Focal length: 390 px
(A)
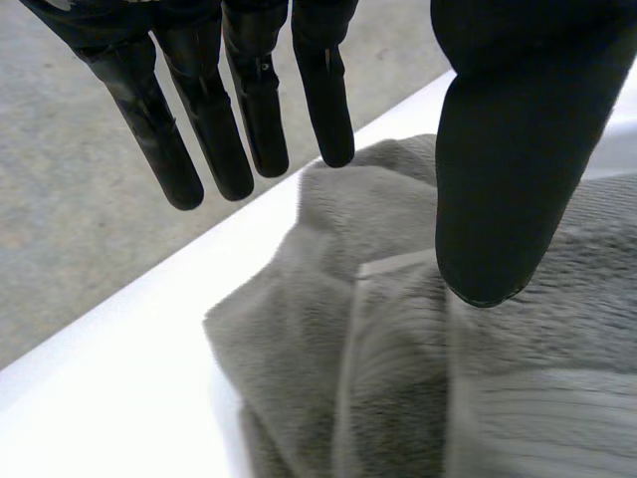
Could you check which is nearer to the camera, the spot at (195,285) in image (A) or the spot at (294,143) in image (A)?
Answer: The spot at (195,285) in image (A)
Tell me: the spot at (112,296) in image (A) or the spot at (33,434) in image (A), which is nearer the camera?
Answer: The spot at (33,434) in image (A)
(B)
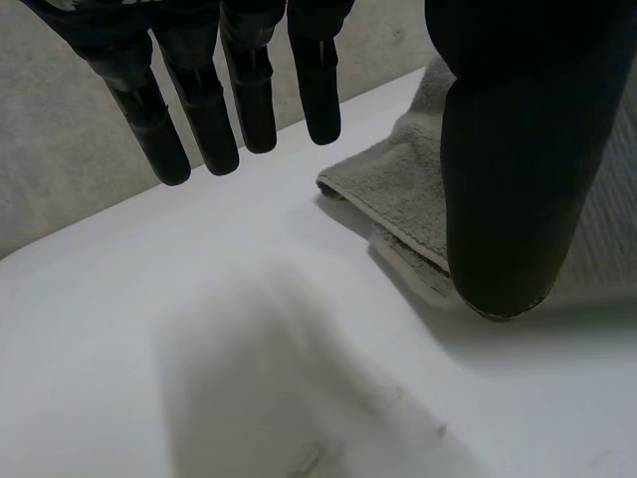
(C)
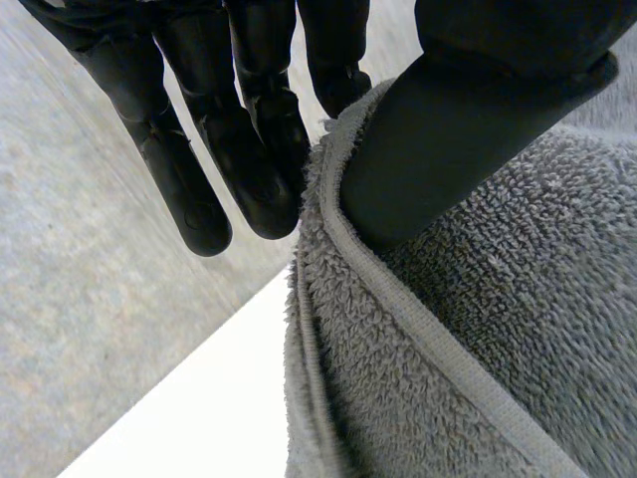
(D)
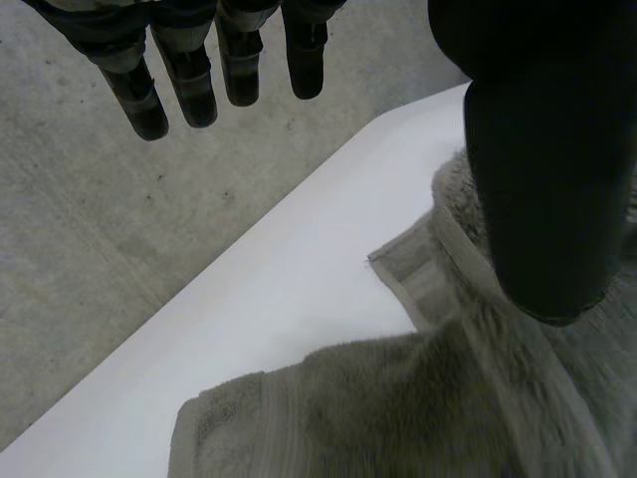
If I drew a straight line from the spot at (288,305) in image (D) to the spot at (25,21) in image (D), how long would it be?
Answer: Around 21.3 inches
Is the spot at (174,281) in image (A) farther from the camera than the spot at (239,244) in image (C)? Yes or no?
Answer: No
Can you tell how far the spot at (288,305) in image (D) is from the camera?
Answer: Around 16.2 inches
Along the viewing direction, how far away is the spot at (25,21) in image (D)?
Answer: Around 21.2 inches
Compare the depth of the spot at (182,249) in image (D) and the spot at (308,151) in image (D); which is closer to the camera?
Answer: The spot at (182,249) in image (D)
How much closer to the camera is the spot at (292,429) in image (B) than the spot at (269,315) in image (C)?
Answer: 20.4 inches
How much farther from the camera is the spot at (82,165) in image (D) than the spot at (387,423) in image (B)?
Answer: 16.4 inches
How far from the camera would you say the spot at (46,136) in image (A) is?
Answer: Around 21.4 inches
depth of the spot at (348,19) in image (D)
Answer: Around 35.4 inches
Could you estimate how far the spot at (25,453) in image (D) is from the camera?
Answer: Around 18.4 inches
